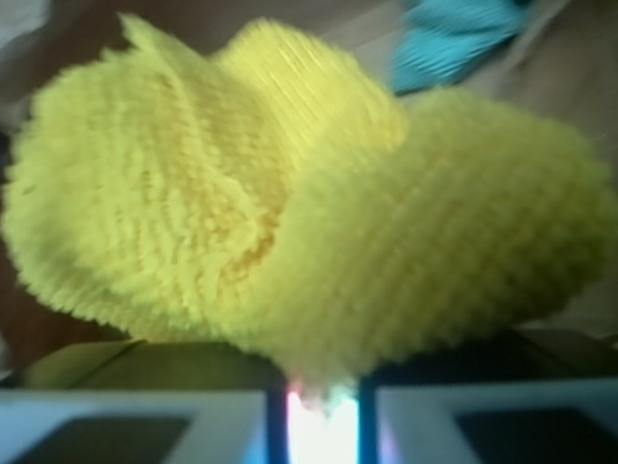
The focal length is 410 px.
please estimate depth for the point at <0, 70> 3.1 in
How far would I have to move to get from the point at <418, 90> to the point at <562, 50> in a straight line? 2.4 in
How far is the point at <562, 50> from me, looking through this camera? 6.2 in
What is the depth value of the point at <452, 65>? 6.0 in
